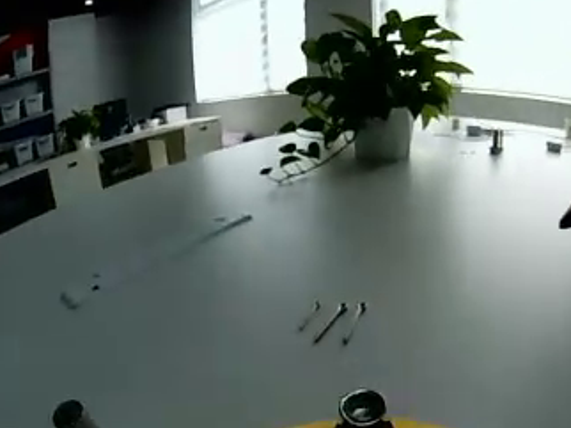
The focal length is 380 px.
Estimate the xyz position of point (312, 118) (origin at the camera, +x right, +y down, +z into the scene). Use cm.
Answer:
(5.3, -20.3, 77.6)

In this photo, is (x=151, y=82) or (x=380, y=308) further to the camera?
(x=151, y=82)

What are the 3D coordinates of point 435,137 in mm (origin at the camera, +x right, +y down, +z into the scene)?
(479, -260, 1141)

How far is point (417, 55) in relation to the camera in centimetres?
73.2

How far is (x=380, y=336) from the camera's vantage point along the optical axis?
0.27 metres

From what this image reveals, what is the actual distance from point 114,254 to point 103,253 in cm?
3.1

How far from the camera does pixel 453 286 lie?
32.1 cm

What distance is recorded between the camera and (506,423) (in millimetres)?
168

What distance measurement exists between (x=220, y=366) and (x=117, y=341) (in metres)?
0.11

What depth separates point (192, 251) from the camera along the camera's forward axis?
0.47m

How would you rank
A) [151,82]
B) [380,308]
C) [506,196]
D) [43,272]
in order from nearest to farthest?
[380,308] → [43,272] → [506,196] → [151,82]

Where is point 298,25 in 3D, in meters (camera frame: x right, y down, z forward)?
(0.053, -1.668, 3.037)

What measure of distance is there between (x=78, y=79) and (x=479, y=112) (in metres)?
4.96

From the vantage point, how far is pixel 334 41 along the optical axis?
77.3cm

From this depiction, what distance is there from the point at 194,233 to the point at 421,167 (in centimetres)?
49.5

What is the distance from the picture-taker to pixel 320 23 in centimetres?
276.7

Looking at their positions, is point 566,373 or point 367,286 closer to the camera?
point 566,373

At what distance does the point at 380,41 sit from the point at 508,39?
5.761 feet

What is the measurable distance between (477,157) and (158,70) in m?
4.76

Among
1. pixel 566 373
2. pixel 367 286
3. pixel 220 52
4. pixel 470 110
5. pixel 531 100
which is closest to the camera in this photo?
pixel 566 373

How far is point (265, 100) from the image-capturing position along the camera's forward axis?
3.53 metres

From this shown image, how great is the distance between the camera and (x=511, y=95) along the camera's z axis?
1.96 meters

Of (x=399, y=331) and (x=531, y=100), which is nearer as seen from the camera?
(x=399, y=331)
